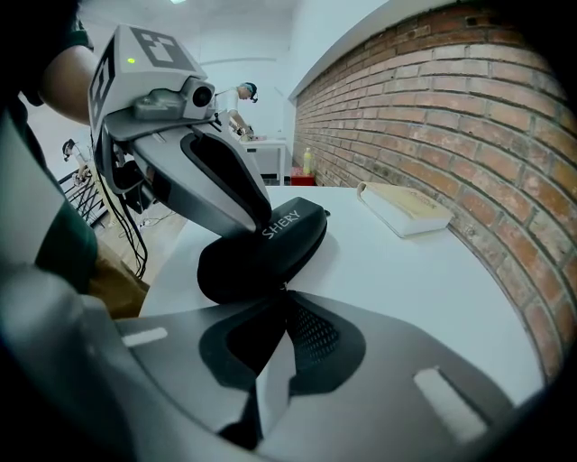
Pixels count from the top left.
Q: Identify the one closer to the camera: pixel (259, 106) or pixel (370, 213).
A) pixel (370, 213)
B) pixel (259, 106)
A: A
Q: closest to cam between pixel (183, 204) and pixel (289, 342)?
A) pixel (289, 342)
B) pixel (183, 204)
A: B
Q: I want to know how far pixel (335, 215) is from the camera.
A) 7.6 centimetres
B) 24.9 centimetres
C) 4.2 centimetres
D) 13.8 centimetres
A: B
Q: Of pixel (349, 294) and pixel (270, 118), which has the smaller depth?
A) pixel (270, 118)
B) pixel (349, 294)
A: B
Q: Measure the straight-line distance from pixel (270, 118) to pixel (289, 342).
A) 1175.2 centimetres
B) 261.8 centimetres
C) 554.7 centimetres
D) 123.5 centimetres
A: B
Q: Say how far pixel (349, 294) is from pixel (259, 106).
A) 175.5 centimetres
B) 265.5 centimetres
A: B
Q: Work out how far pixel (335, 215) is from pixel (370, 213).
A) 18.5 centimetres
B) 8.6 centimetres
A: B
